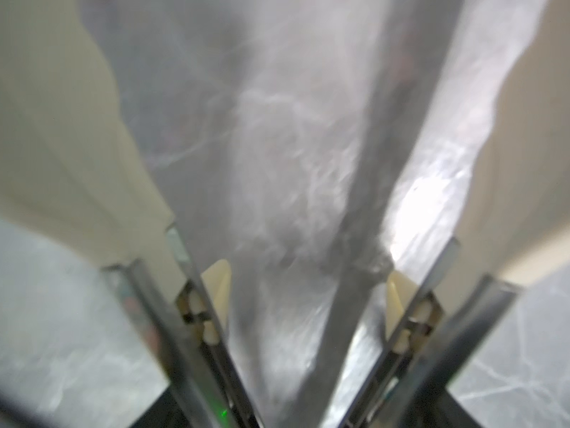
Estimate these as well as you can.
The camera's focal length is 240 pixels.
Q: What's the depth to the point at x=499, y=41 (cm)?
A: That's 6.4 centimeters.
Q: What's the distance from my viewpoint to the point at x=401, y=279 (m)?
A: That's 0.084 meters.
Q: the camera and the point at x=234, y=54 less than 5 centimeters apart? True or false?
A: false
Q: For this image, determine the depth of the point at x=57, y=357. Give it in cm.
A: 11.6 centimeters, roughly.
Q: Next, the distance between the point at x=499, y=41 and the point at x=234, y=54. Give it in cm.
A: Estimated: 8.0 centimeters.
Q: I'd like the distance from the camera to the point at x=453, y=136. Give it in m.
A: Roughly 0.073 meters.
